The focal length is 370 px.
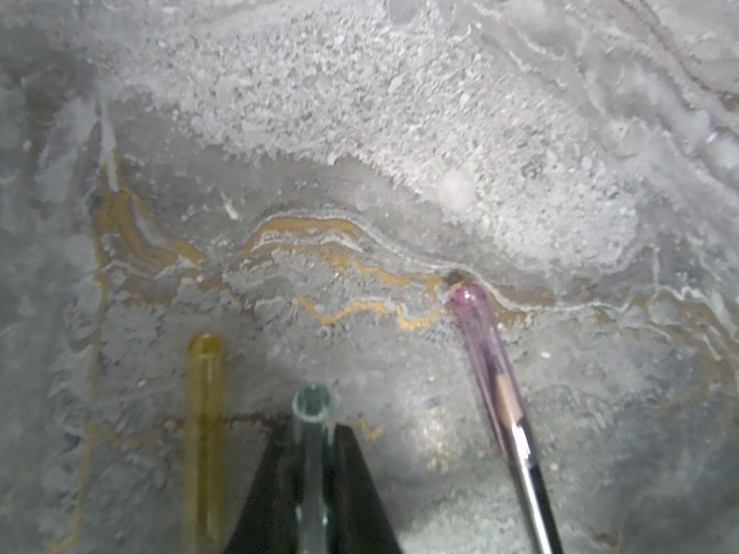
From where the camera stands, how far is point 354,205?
0.323 feet

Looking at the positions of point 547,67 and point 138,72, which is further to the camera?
point 547,67

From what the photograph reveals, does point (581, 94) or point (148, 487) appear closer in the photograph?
point (148, 487)

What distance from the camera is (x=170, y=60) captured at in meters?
0.083

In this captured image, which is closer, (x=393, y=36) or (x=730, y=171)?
(x=393, y=36)

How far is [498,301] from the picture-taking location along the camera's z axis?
112mm

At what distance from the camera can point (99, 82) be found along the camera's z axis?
0.078m

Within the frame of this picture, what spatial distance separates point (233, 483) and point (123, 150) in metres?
0.081

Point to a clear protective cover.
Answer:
(313, 405)

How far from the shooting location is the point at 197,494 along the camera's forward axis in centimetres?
8.9

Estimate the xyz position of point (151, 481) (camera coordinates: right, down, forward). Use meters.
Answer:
(-0.052, 0.045, 0.085)

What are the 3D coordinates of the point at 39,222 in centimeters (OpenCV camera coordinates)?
(-7.7, -1.2, 7.6)

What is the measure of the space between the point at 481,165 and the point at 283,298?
0.218ft

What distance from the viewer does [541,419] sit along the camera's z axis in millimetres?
117

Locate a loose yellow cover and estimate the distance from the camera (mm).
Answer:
(203, 444), 89 mm

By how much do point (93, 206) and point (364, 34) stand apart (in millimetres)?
83

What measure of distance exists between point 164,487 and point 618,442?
0.415 feet

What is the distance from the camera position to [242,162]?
0.089 meters

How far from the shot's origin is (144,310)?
3.28 inches
